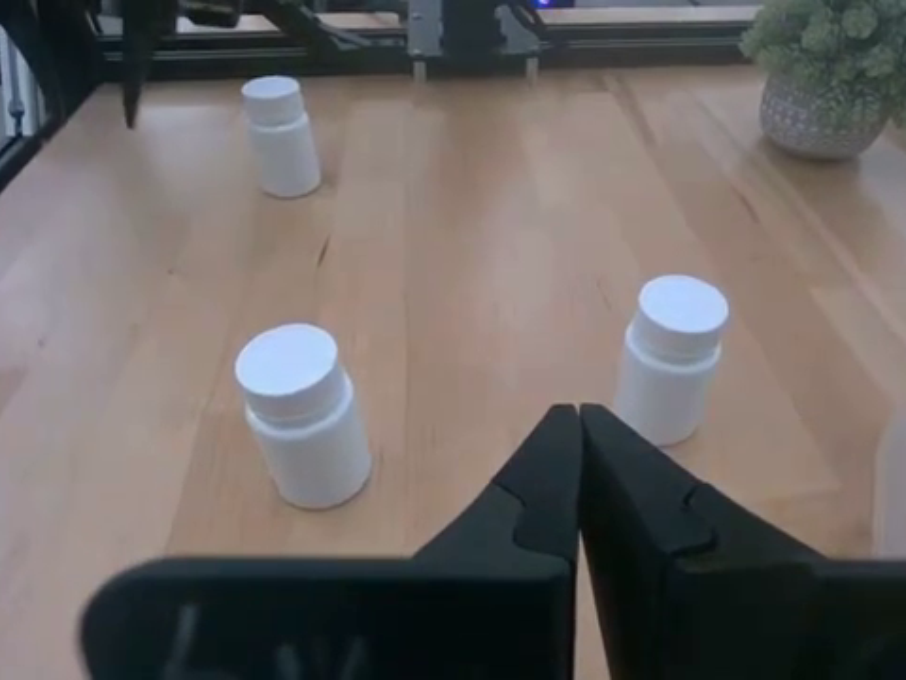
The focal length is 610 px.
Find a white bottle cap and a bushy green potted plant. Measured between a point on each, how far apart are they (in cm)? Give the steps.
White bottle cap: pixel (680, 318), depth ≈ 24.0 cm
Bushy green potted plant: pixel (855, 57), depth ≈ 39.6 cm
Gap in the image plane ≈ 23.6 cm
Depth gap = 39.6 − 24.0 = 15.6 cm
Total distance = √(gap in the image plane² + depth gap²) = √(23.6² + 15.6²) = 28.3 cm
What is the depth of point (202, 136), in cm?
48.8
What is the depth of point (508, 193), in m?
0.43
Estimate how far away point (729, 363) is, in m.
0.32
